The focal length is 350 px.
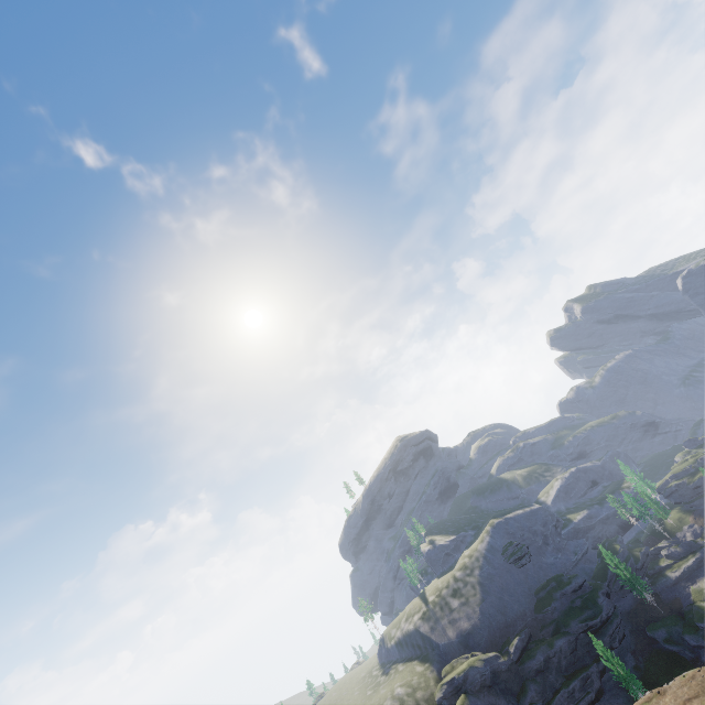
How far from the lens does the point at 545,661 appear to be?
237ft

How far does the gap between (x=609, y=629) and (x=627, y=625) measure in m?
8.71

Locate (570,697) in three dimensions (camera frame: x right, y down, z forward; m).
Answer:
(41.70, 66.19, 67.56)

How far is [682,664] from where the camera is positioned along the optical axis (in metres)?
67.4

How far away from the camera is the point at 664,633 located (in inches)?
2830

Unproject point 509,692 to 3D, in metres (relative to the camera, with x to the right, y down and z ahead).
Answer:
(31.42, 68.03, 70.56)

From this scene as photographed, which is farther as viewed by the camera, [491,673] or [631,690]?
[491,673]

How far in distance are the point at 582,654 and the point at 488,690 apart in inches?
853

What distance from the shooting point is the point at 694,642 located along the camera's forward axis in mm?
66938

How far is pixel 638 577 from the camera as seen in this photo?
7731 centimetres

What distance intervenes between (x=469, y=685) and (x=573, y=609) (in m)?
28.7

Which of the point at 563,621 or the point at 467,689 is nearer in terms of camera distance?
the point at 467,689

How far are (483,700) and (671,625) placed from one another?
41637 millimetres

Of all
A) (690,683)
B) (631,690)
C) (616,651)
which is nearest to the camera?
(690,683)

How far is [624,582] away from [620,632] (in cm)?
1009

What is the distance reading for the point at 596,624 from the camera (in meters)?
74.6

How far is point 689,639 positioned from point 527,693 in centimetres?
3269

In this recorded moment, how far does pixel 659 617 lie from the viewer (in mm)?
75312

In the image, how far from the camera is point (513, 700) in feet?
228

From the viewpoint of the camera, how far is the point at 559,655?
7269 centimetres

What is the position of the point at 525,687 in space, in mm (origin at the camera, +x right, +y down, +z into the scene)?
(34576, 66847, 70250)

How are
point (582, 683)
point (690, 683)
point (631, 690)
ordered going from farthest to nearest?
point (582, 683) > point (631, 690) > point (690, 683)

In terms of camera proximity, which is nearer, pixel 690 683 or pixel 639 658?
pixel 690 683
